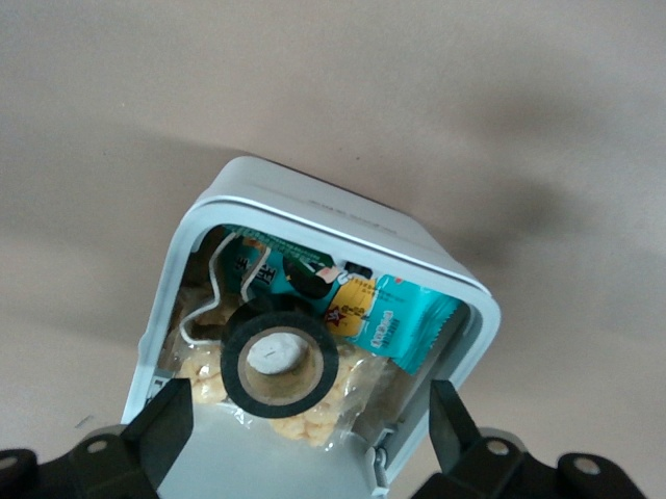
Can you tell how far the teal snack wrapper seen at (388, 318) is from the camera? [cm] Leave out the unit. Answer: 18.8
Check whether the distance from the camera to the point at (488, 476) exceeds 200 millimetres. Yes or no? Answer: no
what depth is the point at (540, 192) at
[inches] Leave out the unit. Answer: 11.5
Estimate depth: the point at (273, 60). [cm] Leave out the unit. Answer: 23.9
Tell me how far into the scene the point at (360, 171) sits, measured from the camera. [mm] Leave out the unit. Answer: 272
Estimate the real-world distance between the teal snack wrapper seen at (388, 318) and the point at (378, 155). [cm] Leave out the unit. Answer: 12.5
